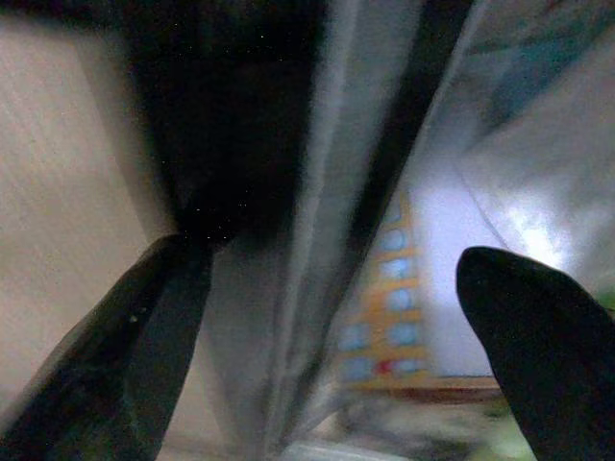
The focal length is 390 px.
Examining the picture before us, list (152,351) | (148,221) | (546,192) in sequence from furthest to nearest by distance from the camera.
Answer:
(546,192) → (148,221) → (152,351)

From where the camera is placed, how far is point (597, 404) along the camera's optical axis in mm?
58

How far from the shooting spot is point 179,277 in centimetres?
7.5

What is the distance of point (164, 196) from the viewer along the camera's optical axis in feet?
0.29

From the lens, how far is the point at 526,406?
0.07 m

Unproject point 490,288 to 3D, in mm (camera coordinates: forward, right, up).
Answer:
(86, 40, -13)

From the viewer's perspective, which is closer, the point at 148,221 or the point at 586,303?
the point at 586,303

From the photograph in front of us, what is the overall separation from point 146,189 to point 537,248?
0.43m

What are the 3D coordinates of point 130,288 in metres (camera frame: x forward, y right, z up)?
(0.069, -0.032, -0.010)

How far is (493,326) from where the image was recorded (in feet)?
0.28

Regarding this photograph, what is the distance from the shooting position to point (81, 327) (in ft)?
0.21

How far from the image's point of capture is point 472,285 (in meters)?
0.09

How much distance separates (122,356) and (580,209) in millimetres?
460

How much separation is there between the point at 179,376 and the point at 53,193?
4.8 centimetres

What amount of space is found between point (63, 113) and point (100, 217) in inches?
1.13

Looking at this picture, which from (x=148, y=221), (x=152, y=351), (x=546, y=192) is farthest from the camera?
(x=546, y=192)

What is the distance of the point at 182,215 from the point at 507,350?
7.7 cm

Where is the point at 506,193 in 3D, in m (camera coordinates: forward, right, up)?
(0.440, 0.220, 0.042)

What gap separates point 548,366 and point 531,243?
40.0cm

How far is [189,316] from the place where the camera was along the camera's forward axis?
83 mm

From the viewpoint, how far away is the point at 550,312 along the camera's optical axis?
67 mm

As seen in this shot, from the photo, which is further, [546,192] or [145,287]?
[546,192]

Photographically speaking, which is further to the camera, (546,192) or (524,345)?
(546,192)
